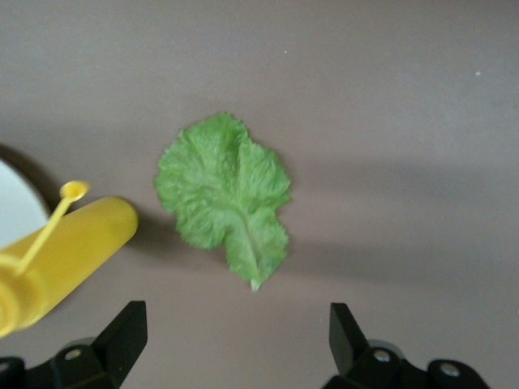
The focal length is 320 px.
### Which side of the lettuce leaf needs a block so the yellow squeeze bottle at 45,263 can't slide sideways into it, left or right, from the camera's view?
left

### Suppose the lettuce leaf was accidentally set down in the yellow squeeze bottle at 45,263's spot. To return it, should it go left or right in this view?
right

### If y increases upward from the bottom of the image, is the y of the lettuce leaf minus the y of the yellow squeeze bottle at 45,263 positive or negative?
positive

